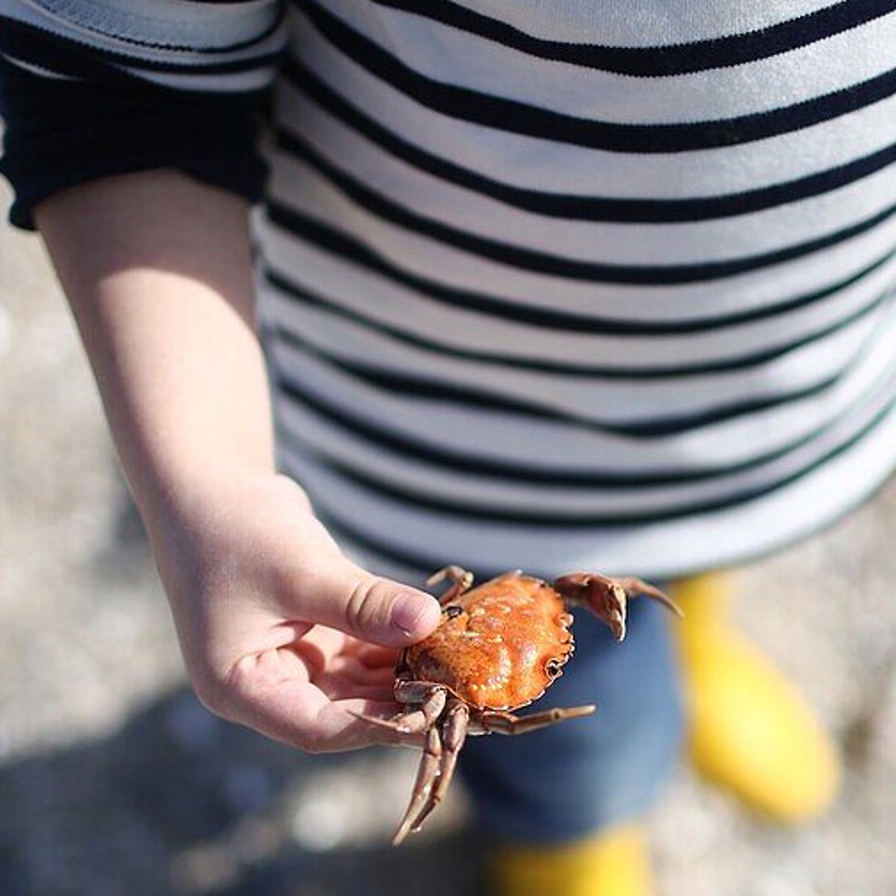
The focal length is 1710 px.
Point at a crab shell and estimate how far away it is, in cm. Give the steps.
Pixel: (495, 644)
Edge pixels: (398, 694), (570, 614)
Size in pixels = sqrt((570 - 398)^2 + (694 - 614)^2) = 190 px
Actual size: about 5.3 cm
Depth = focal length * actual size / size in pixels = 1710 * 5.3 / 190 = 47.7 cm
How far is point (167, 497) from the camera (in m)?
0.473
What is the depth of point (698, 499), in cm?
62.4
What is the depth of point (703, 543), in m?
0.638
